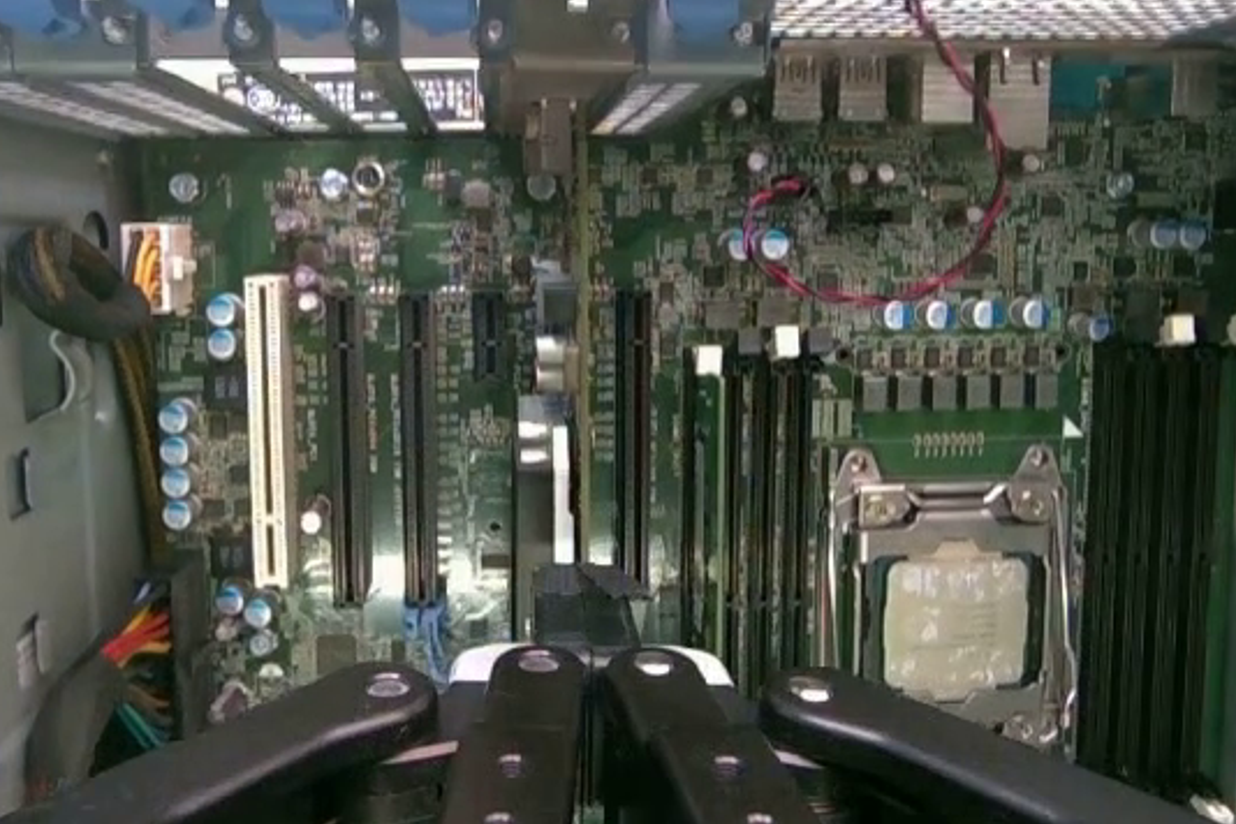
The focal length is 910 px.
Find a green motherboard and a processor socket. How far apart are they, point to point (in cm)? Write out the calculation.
Green motherboard: pixel (494, 320), depth ~ 25.7 cm
Processor socket: pixel (957, 612), depth ~ 26.8 cm
Offset in the image plane ~ 16.2 cm
Depth offset = 26.8 - 25.7 = 1.1 cm
Total distance = sqrt(offset in the image plane**2 + depth offset**2) = sqrt(16.2**2 + 1.1**2) = 16.2 cm
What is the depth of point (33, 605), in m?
0.206
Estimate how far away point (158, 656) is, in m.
0.239
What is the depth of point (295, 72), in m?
0.161
